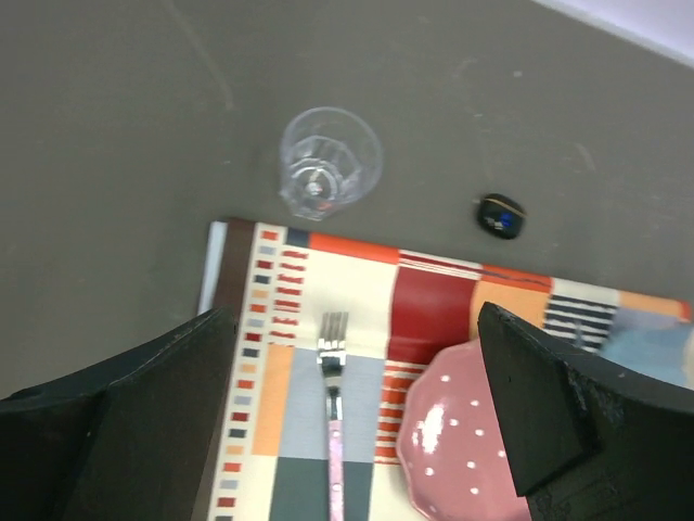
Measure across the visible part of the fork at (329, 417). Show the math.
True size ≈ 16.5 cm
Opposite edges: (328, 496), (332, 313)
Apparent size = √((332 - 328)² + (496 - 313)²) = 183 px
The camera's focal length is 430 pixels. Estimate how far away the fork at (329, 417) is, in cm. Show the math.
Depth = focal length · true size / apparent size = 430 · 16.5 / 183 = 38.8 cm
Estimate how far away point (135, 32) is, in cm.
40.8
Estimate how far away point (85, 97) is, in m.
0.384
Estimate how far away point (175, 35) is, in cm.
41.8
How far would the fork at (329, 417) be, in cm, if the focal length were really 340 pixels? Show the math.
Depth = focal length · true size / apparent size = 340 · 16.5 / 183 = 30.7 cm
